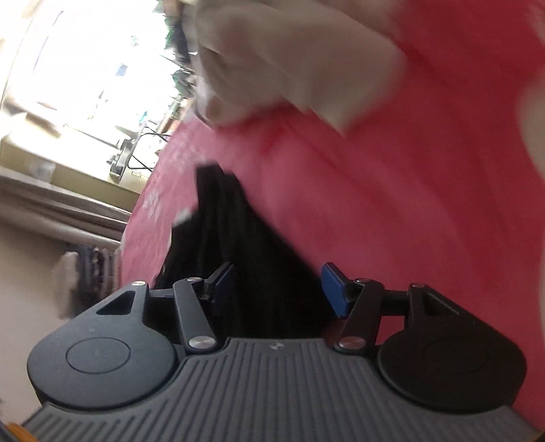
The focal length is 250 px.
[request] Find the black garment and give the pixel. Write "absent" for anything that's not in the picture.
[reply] column 245, row 258
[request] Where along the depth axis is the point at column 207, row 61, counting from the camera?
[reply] It's about 22.1 cm away.
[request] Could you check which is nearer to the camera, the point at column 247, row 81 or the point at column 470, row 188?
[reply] The point at column 470, row 188, by the look of it.
